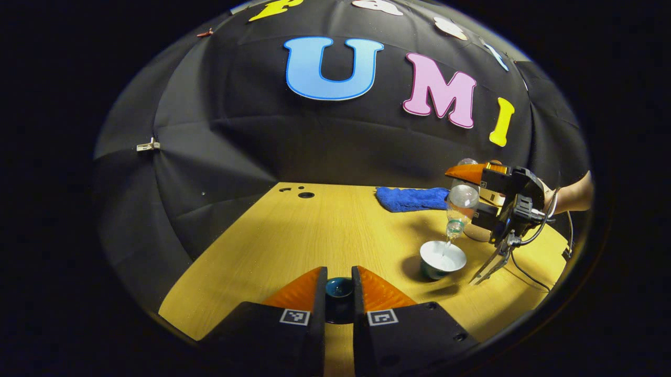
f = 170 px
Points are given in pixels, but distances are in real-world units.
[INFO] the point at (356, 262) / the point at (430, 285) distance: 5.2 in.
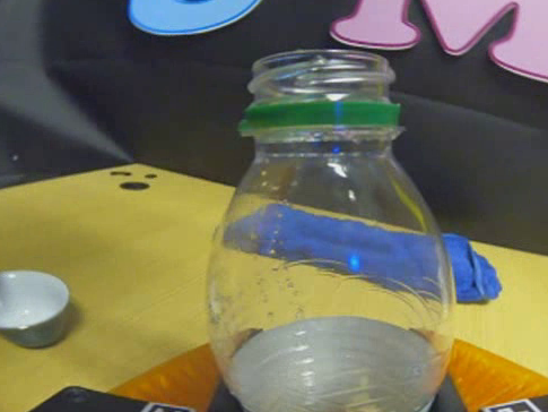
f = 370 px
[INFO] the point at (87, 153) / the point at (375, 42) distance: 25.1 in.
